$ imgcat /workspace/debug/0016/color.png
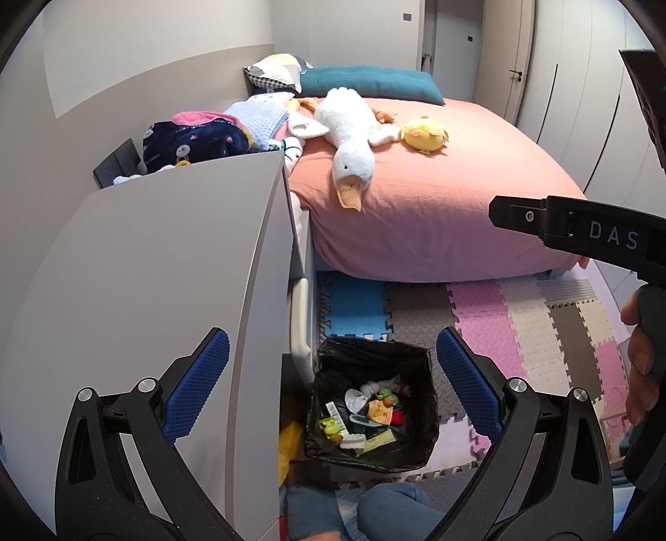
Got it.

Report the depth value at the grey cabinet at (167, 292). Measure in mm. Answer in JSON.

{"result_mm": 203}

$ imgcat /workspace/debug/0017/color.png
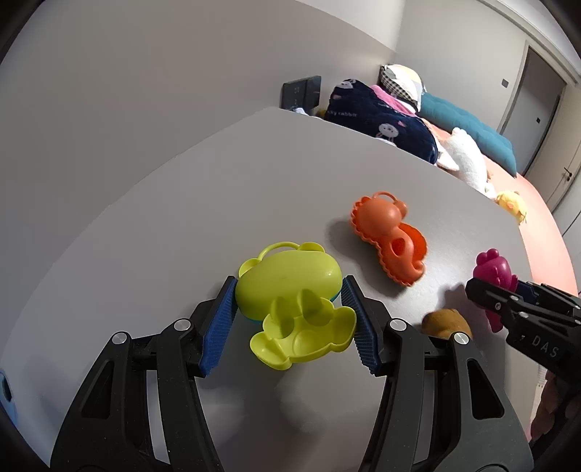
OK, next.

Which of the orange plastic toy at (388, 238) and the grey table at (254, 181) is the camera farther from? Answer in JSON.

{"result": "grey table"}

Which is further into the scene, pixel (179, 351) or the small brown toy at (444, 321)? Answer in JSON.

{"result": "small brown toy at (444, 321)"}

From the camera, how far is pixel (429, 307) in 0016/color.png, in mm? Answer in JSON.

{"result_mm": 1017}

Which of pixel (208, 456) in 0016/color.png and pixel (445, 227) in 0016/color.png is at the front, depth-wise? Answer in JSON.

{"result": "pixel (208, 456) in 0016/color.png"}

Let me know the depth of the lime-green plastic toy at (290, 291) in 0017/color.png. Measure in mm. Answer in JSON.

{"result_mm": 97}

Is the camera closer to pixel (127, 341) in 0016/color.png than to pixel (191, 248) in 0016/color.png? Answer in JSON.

{"result": true}

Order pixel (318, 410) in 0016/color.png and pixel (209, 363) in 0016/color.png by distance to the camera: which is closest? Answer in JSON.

{"result": "pixel (209, 363) in 0016/color.png"}

